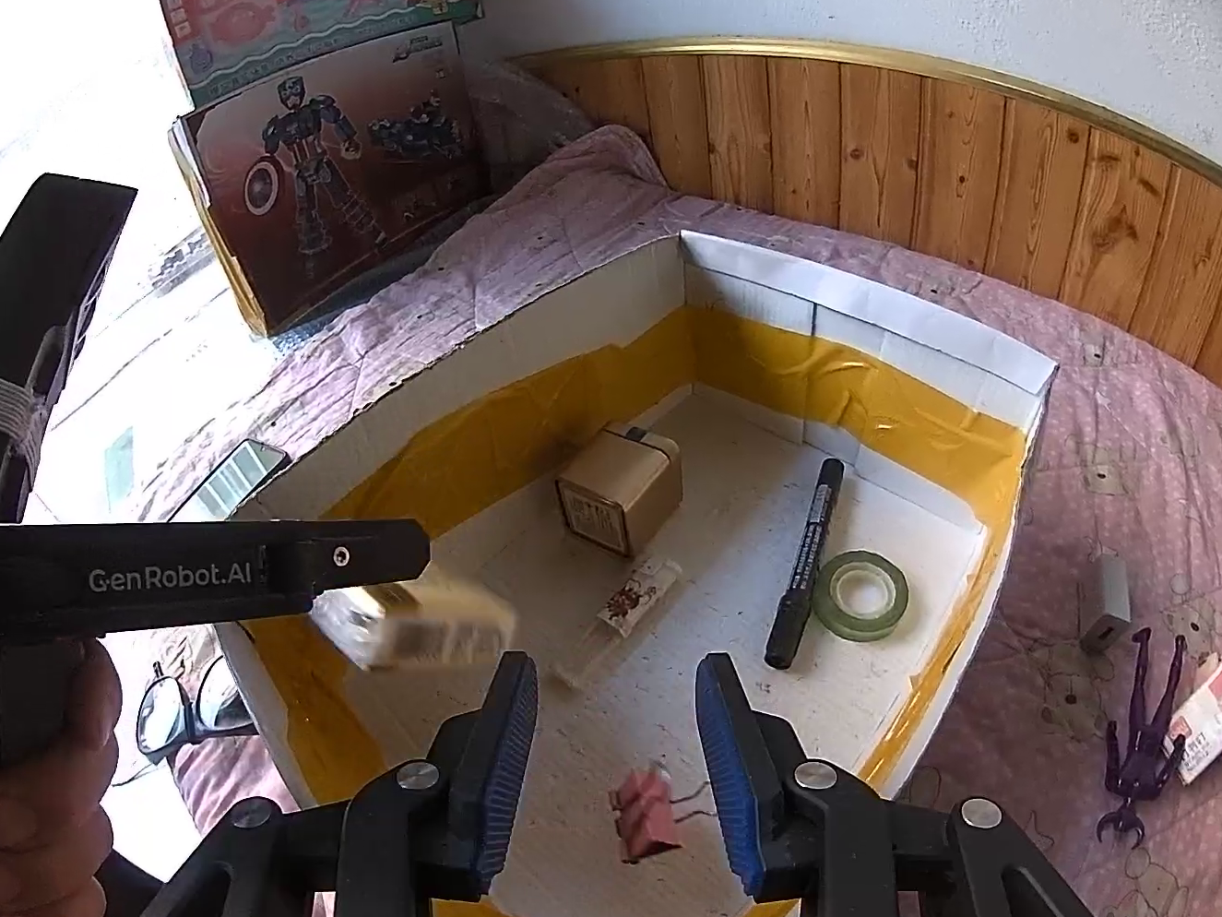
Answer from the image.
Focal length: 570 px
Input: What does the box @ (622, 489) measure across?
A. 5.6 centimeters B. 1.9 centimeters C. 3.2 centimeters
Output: A. 5.6 centimeters
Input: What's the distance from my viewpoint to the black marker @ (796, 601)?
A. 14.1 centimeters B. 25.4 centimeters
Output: B. 25.4 centimeters
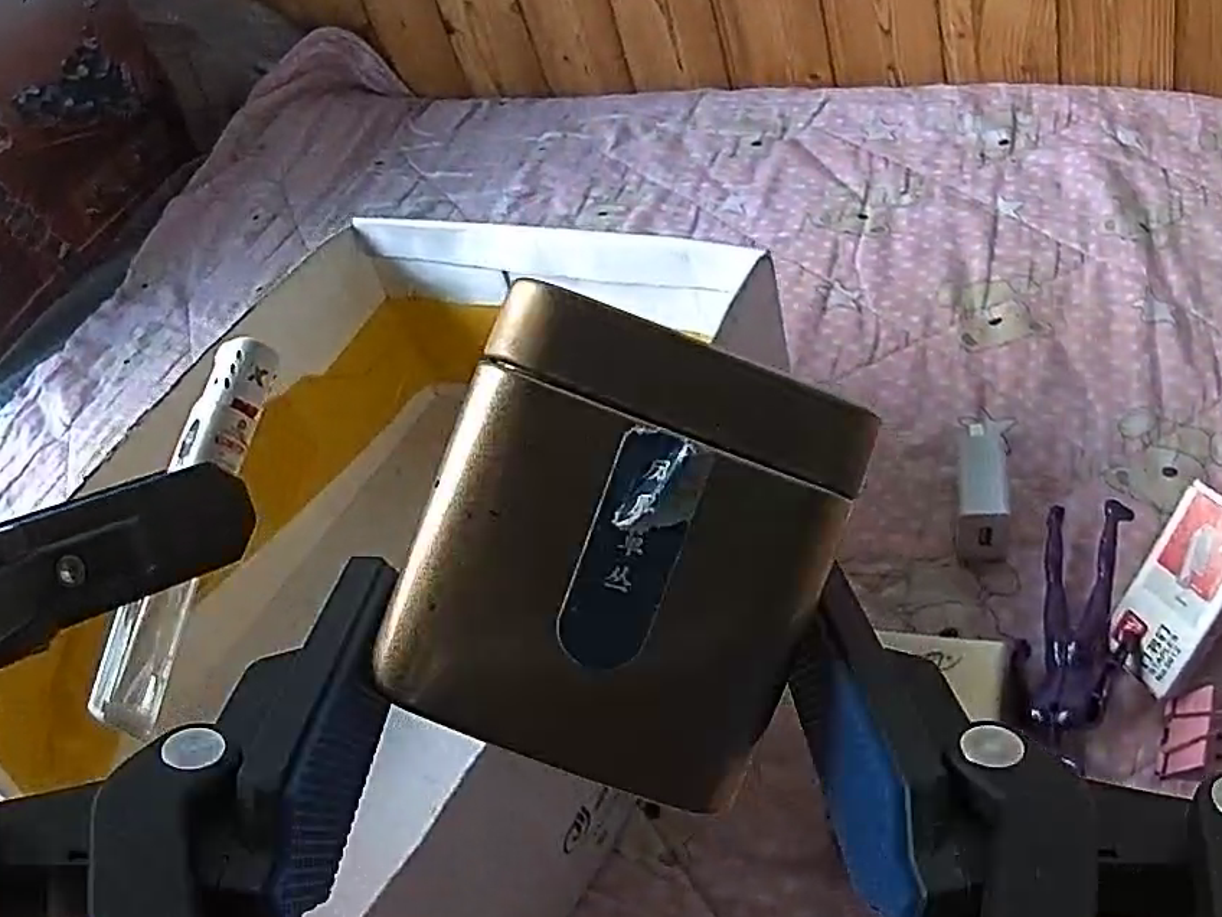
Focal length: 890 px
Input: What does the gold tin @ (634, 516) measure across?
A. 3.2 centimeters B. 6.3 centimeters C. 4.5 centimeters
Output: C. 4.5 centimeters
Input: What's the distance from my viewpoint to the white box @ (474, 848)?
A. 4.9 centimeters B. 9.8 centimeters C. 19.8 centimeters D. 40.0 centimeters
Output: C. 19.8 centimeters
